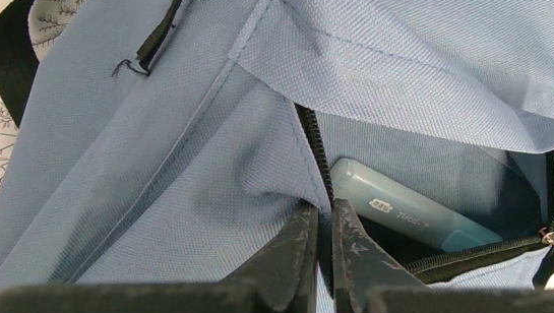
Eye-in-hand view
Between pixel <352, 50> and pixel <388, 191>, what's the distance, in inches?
4in.

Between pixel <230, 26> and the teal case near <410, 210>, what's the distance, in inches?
5in.

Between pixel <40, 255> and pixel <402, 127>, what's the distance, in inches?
6in.

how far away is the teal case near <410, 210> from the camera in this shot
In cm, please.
21cm.

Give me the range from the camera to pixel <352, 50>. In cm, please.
13cm.

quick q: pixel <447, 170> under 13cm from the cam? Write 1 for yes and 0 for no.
0

